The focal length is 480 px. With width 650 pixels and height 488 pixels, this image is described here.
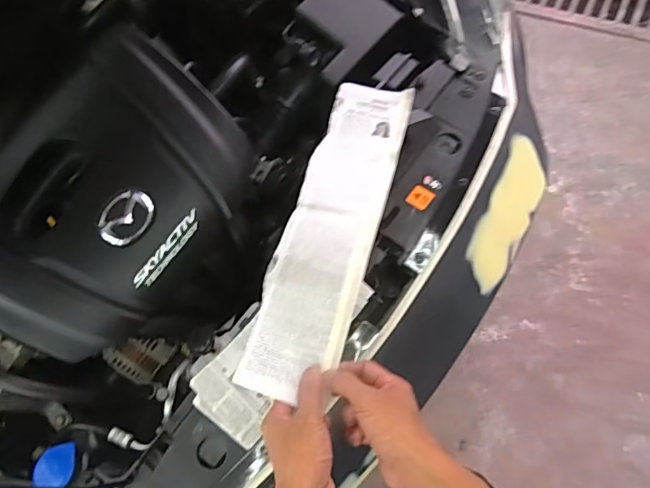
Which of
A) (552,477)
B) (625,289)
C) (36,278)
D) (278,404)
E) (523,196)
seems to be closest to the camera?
(278,404)

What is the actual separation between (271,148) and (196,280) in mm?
284

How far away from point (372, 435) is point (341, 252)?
224 millimetres

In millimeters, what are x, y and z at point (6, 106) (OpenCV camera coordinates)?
(-670, -290, 956)

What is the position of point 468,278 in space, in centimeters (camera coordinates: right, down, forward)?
(21.2, 5.2, 73.0)

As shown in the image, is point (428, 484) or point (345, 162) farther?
point (345, 162)

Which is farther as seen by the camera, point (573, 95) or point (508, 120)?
point (573, 95)

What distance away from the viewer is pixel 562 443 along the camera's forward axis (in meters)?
1.200

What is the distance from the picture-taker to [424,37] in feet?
2.882

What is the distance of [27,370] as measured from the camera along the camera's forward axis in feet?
2.562

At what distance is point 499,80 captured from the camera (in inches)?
32.99

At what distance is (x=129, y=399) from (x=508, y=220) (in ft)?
2.583

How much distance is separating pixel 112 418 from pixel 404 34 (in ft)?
3.004

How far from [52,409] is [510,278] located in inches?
48.31

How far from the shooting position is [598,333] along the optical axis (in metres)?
1.323

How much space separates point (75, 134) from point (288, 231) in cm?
42.3

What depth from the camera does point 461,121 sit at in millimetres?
804

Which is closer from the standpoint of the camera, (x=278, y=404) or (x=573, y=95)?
(x=278, y=404)

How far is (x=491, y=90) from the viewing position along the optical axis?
832mm

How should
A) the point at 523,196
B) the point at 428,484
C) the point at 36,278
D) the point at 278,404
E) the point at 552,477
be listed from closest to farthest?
the point at 428,484 < the point at 278,404 < the point at 36,278 < the point at 523,196 < the point at 552,477

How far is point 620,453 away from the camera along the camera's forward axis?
1233 millimetres

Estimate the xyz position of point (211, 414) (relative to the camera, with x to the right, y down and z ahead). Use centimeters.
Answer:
(-16.0, 24.1, 66.3)

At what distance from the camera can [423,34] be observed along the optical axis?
2.889 ft
